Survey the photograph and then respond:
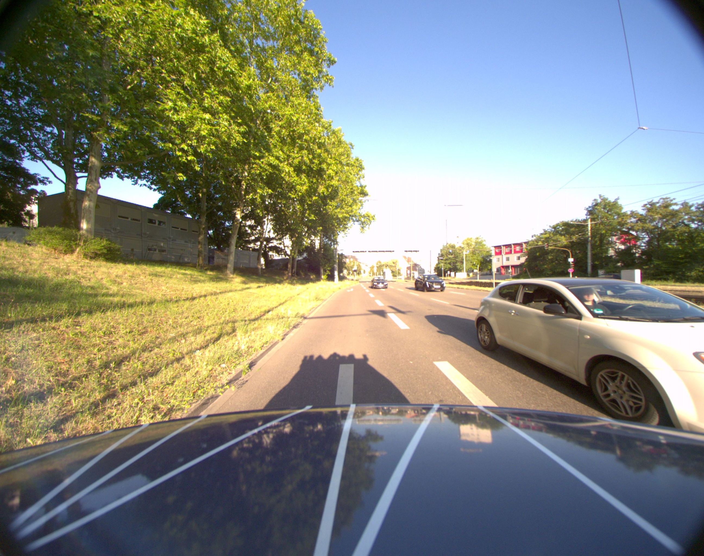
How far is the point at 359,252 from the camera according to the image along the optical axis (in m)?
42.1

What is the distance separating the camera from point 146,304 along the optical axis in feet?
26.2

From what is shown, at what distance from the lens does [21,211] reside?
64.5 feet

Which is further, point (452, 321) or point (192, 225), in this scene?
point (192, 225)

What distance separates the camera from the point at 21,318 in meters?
4.93

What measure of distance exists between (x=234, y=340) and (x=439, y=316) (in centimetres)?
745

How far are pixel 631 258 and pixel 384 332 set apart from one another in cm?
5184

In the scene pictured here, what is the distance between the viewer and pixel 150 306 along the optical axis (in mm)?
7781

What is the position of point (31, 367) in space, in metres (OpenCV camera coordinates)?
(-4.91, 1.32, 3.78)

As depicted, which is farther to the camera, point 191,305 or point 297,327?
point 191,305

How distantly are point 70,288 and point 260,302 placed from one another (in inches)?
273

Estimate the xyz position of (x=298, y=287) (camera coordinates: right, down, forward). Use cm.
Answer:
(-542, 67, 2421)

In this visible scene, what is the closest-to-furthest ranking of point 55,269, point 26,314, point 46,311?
point 26,314, point 46,311, point 55,269

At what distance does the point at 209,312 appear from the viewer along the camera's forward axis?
8.99 m

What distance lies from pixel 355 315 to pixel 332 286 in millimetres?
23564

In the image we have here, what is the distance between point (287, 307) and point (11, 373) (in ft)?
31.3

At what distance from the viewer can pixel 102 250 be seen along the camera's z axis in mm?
10968

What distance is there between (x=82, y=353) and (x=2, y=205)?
32895 mm

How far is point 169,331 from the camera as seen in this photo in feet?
20.5

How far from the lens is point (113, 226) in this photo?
22726 mm

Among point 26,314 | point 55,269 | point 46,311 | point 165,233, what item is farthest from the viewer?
point 165,233

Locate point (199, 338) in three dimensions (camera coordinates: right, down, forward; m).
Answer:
(-3.95, 1.48, 6.36)

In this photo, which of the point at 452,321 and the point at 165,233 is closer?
the point at 452,321
